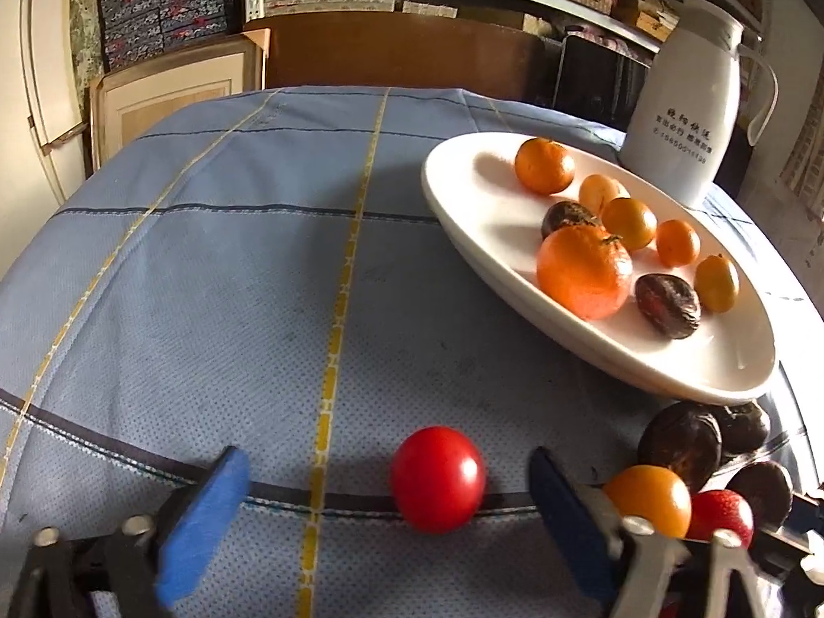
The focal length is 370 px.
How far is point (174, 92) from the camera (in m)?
0.750
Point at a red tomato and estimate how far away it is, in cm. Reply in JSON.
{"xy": [436, 468], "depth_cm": 9.7}
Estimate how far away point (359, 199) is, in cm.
22.1
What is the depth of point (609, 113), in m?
0.799
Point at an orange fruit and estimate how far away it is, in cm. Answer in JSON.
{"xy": [584, 267], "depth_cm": 13.2}
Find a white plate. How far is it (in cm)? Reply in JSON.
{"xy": [492, 219], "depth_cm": 20.5}
